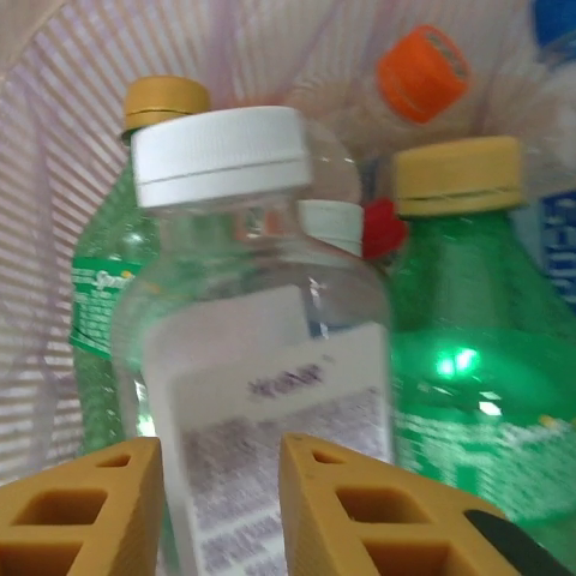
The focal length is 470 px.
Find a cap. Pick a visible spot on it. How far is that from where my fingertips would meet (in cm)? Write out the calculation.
Where the fingertips would meet: at (221, 459), depth: about 9.4 cm
Cap: at (472, 174), depth: about 11.7 cm
Ahead = object depth - fingertip depth = 11.7 - 9.4 = 2.3 cm
Right of the fingertips: about 6.2 cm
Down from the fingertips: about -6.2 cm
Straight-line distance = sqrt(ahead^2 + right^2 + down^2) = sqrt(2.3^2 + 6.2^2 + (-6.2)^2) = 9.1 cm
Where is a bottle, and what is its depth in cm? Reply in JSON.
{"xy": [493, 354], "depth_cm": 11.4}
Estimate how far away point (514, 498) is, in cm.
11.1
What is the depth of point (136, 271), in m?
0.14
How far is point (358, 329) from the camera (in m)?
0.10
